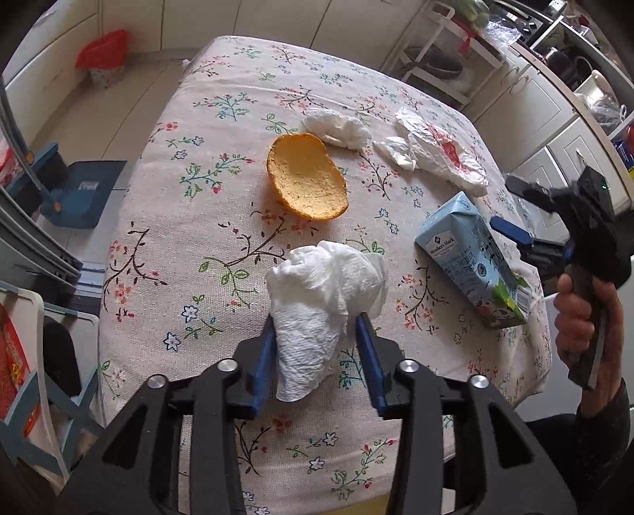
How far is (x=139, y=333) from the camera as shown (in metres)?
0.10

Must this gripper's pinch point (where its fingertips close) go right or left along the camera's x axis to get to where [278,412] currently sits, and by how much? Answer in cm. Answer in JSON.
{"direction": "left", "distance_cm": 1.9}

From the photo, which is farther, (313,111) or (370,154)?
(370,154)

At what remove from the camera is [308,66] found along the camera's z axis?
0.24 meters

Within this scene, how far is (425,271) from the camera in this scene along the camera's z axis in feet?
0.59

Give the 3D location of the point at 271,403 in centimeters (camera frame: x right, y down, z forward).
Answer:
(-2.3, 7.5, 10.9)

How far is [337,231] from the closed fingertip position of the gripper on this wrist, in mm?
63

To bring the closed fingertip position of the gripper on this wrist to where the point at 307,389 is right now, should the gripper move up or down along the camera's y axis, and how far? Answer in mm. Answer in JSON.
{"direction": "down", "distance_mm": 24}

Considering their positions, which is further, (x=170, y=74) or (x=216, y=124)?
(x=170, y=74)

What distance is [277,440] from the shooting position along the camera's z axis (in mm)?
101

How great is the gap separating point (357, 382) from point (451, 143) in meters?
0.28

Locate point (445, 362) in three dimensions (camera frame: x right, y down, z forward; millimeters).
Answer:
(99, 79, 153)

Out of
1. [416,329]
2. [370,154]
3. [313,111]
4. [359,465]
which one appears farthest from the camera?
[370,154]

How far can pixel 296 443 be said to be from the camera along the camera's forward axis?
0.338ft

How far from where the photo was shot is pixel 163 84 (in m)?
0.68

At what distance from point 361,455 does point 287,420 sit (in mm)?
54

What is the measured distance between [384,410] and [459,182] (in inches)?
9.46

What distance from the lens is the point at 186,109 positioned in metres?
0.16

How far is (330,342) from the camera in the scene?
0.10m

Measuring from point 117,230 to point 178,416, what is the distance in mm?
113

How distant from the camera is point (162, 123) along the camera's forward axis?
0.14m

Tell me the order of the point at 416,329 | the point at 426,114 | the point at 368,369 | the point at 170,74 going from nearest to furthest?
the point at 368,369
the point at 416,329
the point at 426,114
the point at 170,74

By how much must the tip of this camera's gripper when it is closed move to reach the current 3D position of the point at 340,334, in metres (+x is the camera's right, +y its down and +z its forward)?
(0.012, 0.000, -0.024)

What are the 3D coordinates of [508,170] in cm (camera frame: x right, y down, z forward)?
(75.3, -34.1, 68.7)

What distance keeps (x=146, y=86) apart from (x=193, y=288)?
3.660 feet

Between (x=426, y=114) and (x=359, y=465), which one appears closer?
(x=359, y=465)

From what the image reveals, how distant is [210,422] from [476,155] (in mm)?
444
